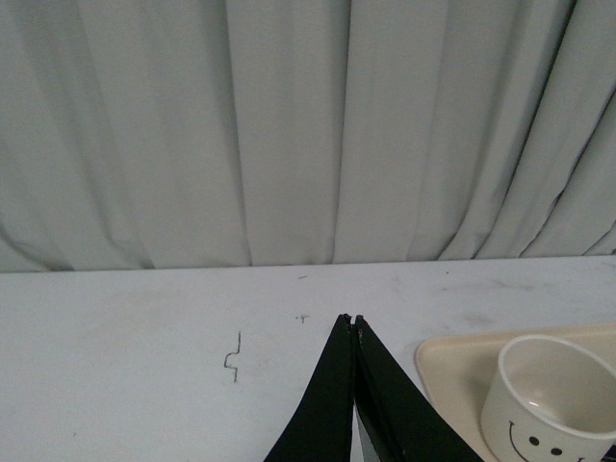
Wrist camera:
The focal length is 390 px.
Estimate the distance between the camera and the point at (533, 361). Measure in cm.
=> I'd say 34.1 centimetres.
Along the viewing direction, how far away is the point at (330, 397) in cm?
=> 7.0 centimetres.
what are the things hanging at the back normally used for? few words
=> Covering windows or blocking light
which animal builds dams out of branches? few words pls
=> The beaver
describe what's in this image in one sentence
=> A white cup with a face drawn on it sits on a beige tray at the right of a white tabletop, with pale curtains behind and dark gripper fingers in the foreground.
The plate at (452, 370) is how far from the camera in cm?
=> Looks like 41.2 centimetres.
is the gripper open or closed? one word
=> Closed
